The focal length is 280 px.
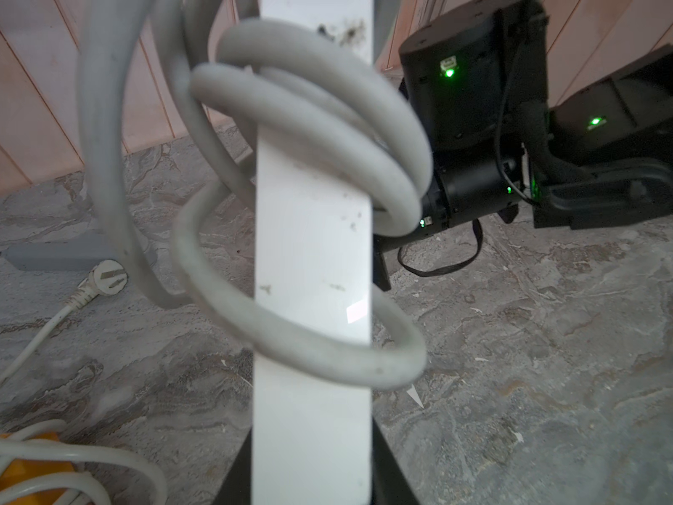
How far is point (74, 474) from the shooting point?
16.3 cm

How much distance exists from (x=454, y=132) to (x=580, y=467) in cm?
28.7

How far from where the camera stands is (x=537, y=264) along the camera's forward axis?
0.381 metres

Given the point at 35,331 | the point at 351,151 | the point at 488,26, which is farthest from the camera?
the point at 35,331

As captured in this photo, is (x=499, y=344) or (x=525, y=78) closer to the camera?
(x=525, y=78)

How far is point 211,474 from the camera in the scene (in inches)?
8.32

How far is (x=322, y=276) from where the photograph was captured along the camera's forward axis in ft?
0.181

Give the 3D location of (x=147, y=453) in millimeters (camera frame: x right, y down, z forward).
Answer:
(-152, 151, 212)

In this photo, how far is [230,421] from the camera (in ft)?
0.764

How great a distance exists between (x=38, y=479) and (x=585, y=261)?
22.39 inches

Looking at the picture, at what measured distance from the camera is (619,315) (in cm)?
35.3

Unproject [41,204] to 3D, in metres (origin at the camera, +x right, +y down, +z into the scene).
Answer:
(-0.380, -0.058, 0.333)

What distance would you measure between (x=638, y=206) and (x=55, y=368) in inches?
16.89

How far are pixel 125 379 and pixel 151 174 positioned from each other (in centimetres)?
26.9

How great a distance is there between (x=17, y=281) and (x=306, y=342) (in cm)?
40.0

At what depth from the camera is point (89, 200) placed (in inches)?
13.63

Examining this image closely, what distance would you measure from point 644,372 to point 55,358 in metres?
0.578

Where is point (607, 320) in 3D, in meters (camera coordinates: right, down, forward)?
(0.304, 0.072, 0.346)

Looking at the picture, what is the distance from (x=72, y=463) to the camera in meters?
0.198

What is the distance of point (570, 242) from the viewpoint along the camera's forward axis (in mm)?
413

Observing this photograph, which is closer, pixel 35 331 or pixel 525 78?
pixel 525 78

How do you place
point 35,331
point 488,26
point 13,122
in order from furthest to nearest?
point 13,122, point 35,331, point 488,26

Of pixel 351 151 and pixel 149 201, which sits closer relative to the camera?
pixel 351 151
